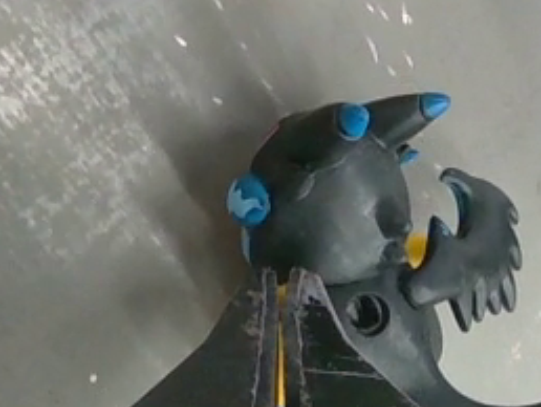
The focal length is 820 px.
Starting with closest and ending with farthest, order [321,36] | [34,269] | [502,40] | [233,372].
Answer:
[233,372] < [34,269] < [321,36] < [502,40]

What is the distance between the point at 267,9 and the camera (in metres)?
0.177

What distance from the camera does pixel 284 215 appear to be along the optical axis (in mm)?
152

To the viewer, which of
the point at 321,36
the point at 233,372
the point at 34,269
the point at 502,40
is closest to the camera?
the point at 233,372

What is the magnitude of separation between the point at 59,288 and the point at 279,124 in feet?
0.174

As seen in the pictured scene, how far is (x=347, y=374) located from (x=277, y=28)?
0.332ft

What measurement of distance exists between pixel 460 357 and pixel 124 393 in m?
0.097

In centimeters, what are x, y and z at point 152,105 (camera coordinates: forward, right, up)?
(16.2, -2.3, 1.9)

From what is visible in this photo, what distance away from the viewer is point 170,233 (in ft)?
0.544

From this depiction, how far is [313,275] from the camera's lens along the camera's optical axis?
0.458 ft

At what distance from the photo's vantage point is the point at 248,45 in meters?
0.174

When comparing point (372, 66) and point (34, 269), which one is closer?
point (34, 269)

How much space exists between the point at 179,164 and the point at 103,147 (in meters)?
0.017

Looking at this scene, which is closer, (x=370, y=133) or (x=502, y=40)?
(x=370, y=133)

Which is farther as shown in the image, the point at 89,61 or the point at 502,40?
the point at 502,40

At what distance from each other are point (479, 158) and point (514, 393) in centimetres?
6.8

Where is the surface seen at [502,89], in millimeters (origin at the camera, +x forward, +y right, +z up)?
(223, 63, 31)

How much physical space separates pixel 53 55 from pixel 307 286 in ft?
0.206

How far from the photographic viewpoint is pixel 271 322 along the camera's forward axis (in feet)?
0.384

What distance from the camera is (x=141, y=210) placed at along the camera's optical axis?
0.162 meters

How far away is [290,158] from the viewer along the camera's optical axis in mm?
155

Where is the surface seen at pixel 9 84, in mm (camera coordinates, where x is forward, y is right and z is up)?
(145, -46, 21)

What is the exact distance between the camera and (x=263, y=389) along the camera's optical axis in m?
0.093
